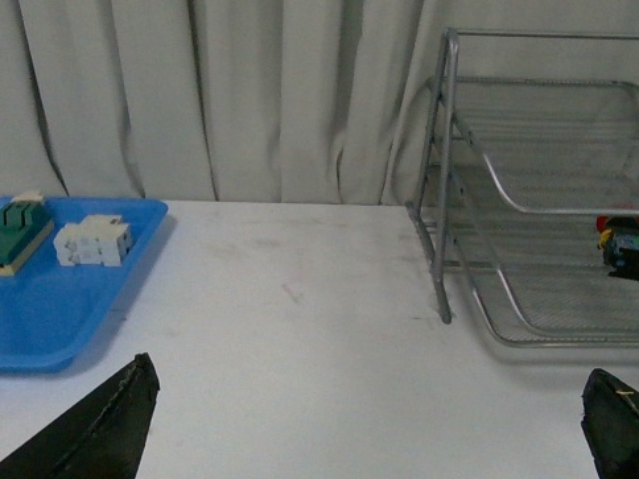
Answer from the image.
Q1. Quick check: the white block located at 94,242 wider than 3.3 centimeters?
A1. Yes

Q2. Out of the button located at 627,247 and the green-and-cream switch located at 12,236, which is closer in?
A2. The button

